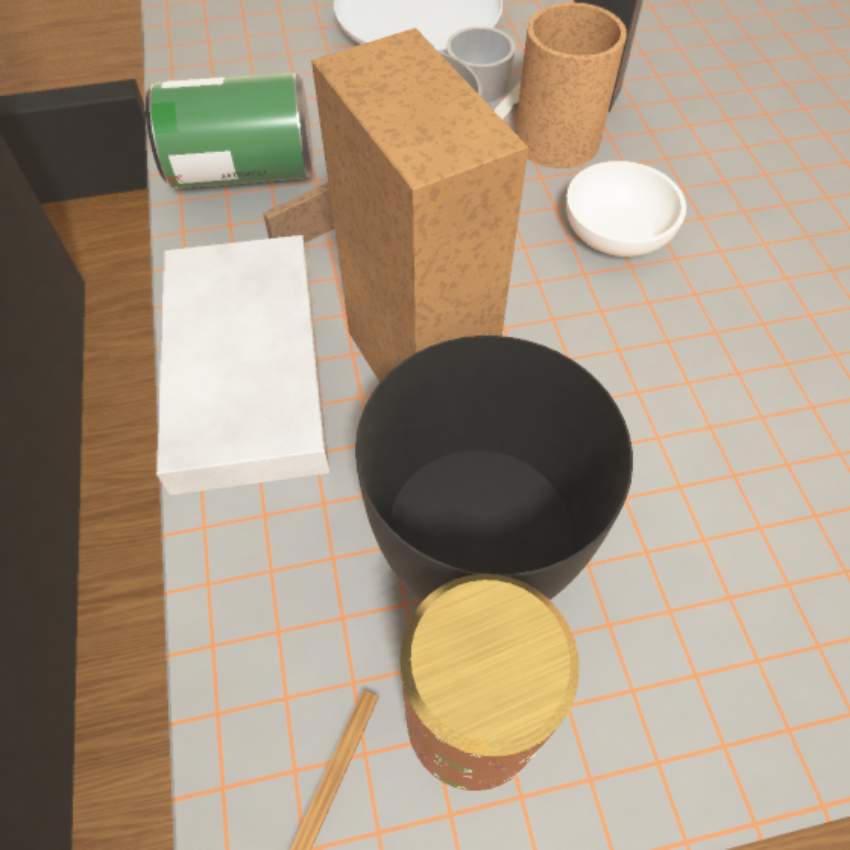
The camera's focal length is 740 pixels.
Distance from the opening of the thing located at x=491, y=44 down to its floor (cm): 3 cm
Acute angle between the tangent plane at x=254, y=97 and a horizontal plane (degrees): 18°
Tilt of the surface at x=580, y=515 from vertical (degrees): 11°
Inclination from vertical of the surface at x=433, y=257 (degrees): 0°
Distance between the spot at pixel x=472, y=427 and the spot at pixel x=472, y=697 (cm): 20 cm
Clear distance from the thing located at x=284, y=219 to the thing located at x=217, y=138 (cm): 3 cm
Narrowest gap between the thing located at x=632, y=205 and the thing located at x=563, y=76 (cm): 3 cm
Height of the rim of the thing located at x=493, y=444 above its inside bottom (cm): 10 cm
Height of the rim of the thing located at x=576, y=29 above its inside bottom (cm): 9 cm
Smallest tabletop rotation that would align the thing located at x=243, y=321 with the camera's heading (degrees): 9°
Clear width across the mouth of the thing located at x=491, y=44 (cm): 5 cm
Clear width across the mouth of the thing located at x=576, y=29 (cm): 6 cm
